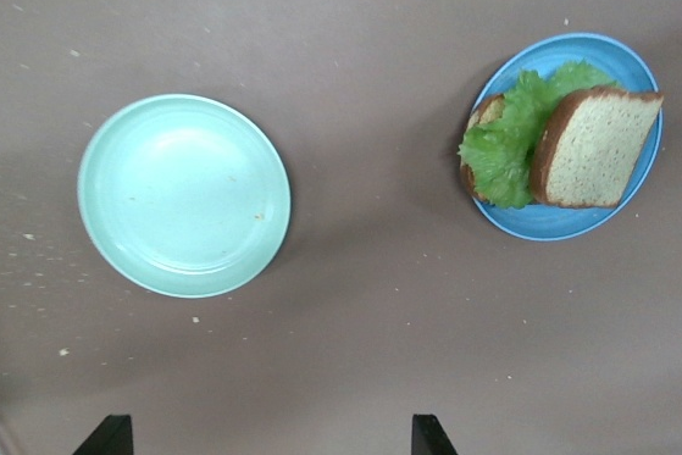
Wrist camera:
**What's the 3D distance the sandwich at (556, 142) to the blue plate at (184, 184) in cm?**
33.6

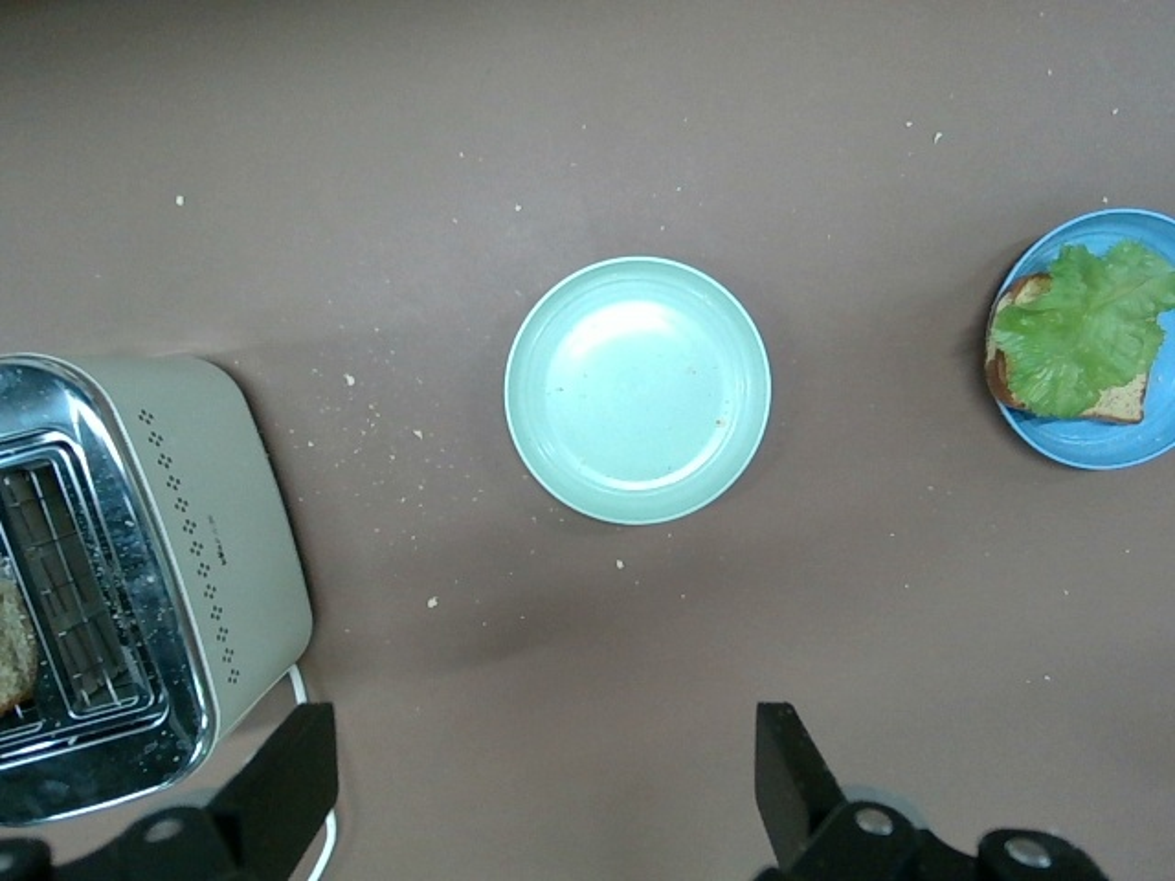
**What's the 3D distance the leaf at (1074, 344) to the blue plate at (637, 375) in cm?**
31.4

